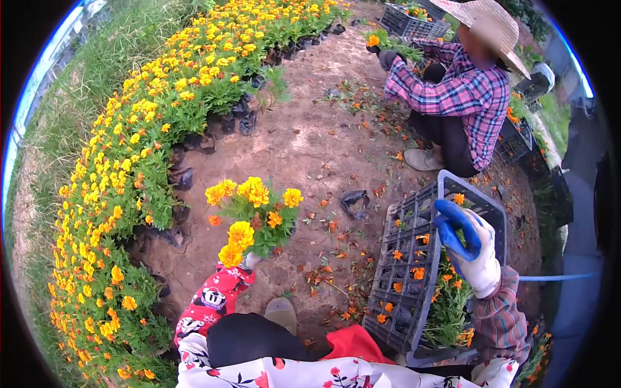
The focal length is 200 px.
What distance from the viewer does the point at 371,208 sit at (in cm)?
66.8

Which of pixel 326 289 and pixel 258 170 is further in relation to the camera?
pixel 258 170

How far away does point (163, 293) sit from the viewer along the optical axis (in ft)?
1.545

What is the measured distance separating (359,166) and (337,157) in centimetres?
8.8

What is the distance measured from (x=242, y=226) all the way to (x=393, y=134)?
774 millimetres

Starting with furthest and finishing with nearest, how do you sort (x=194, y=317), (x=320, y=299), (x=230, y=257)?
(x=320, y=299)
(x=194, y=317)
(x=230, y=257)

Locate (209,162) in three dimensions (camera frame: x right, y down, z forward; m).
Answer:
(-0.369, -0.161, 0.675)

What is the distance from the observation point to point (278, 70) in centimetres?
47.6

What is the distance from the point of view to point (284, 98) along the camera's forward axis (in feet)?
1.930

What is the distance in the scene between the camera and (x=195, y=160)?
67.9cm

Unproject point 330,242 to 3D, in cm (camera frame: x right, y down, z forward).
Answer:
(7.2, 11.6, 60.4)

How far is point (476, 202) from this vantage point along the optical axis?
0.435 metres

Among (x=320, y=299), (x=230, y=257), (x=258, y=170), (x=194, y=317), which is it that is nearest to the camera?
(x=230, y=257)

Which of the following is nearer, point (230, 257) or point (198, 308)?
point (230, 257)

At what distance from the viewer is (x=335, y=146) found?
2.350 ft

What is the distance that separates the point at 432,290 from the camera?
0.996ft

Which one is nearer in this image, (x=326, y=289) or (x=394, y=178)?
(x=326, y=289)

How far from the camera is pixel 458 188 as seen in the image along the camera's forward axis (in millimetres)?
406

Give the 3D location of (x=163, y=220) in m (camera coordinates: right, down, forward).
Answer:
(-0.404, 0.043, 0.452)

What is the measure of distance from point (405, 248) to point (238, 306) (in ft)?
1.679

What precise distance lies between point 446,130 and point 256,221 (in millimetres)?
706

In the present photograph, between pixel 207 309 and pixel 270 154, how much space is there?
0.543m

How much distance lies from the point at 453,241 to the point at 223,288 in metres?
0.410
